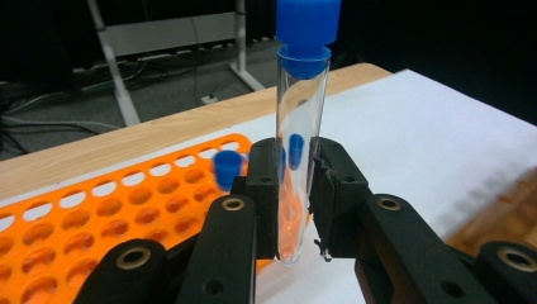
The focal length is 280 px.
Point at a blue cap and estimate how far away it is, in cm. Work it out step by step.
Position in the image: (226, 160)
Endpoints: (214, 171), (240, 171)
Size in pixels = 240 - 214 = 26 px
Real size ~ 1.7 cm
Distance = focal length * real size / size in pixels = 280 * 1.7 / 26 = 18.3 cm
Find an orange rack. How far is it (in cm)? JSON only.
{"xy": [146, 200], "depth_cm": 22.0}
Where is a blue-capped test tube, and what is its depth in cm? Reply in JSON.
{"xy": [307, 20], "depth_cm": 5.6}
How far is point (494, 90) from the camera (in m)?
0.822
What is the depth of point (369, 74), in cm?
57.0
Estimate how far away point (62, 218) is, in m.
0.198
